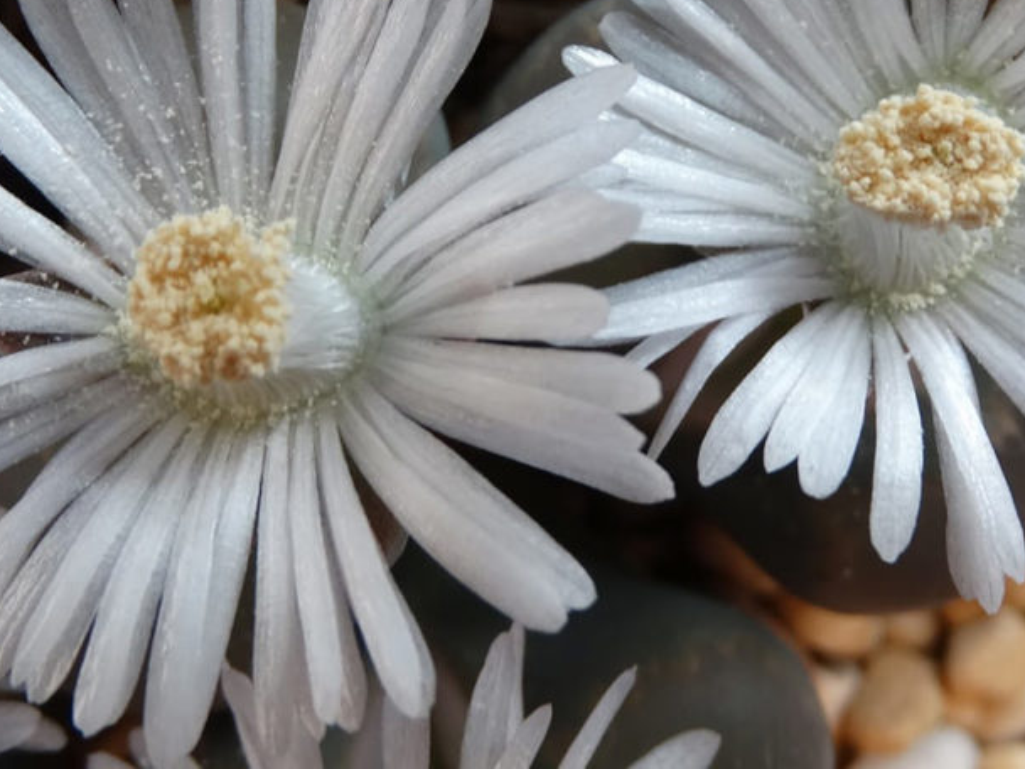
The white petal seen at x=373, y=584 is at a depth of 84 millimetres.
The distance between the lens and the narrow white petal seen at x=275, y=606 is 86 millimetres.
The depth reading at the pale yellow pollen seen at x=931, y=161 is 93 millimetres.
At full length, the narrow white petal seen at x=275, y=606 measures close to 12 millimetres.
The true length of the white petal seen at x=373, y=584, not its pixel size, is 12 millimetres.
